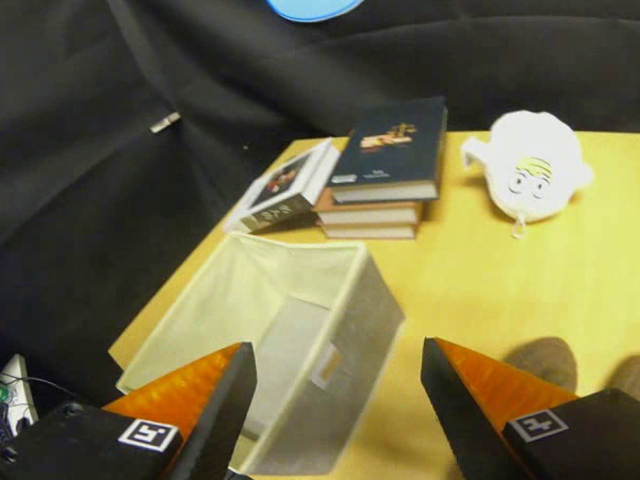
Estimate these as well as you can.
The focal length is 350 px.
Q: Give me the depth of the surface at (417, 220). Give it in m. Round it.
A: 0.50 m
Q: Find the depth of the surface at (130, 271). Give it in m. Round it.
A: 0.98 m
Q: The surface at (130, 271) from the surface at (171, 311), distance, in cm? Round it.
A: 74 cm
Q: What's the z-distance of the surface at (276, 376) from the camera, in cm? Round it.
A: 44 cm
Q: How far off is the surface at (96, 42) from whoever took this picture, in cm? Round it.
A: 78 cm
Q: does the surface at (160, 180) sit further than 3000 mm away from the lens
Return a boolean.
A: false
